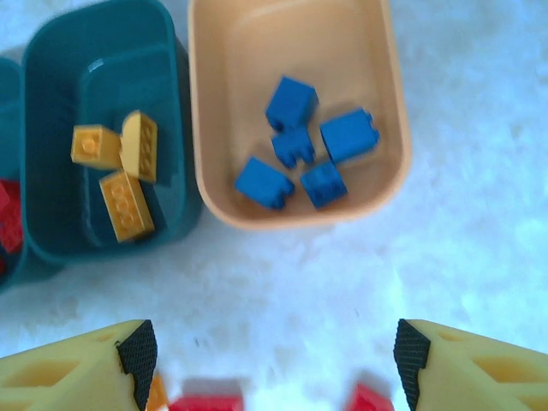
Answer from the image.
Input: Judging by the camera image, is 'the gripper is not to the left of the blue lego at (348, 134)' false or true?
(1) true
(2) false
Output: (2) false
Input: If the image were rotated 180 degrees, which side of the blue lego at (348, 134) would the blue brick at (261, 183) be on, right or left?
(1) left
(2) right
Output: (2) right
